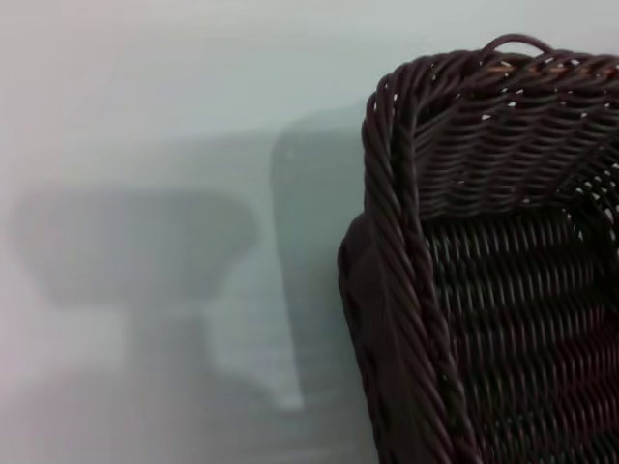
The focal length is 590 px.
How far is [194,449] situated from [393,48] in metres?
0.267

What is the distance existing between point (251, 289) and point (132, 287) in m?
0.059

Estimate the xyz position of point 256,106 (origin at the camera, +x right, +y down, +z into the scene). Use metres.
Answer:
(-0.027, -0.074, 0.341)

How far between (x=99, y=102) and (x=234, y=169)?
0.260 ft

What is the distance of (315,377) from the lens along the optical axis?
296 mm

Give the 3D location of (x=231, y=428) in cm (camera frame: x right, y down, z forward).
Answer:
(-3.3, 9.1, 27.6)

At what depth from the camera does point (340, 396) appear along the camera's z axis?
0.971 feet

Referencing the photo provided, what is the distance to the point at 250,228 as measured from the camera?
1.032 ft

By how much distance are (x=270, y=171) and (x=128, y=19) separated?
4.69 inches

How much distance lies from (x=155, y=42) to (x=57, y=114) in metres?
0.071

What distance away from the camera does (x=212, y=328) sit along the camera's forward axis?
0.956 feet

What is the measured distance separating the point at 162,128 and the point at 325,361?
152 mm

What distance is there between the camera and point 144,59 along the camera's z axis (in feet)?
1.090

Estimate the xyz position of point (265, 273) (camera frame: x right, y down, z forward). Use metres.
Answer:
(-0.020, 0.020, 0.308)

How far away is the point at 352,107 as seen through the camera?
358 millimetres

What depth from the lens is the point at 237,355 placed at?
0.290 m

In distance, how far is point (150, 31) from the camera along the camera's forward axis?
339 mm

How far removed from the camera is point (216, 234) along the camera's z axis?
1.012 ft
